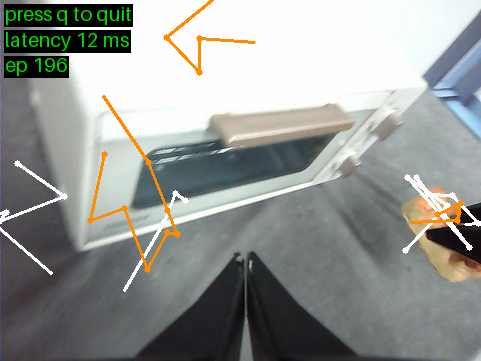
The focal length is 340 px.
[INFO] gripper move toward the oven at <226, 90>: Left 0.015 m, up 0.047 m, forward 0.140 m
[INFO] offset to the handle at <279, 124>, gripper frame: Right 0.025 m, up 0.021 m, forward 0.152 m
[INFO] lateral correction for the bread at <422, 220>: Right 0.192 m
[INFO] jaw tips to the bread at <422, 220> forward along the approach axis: 0.231 m
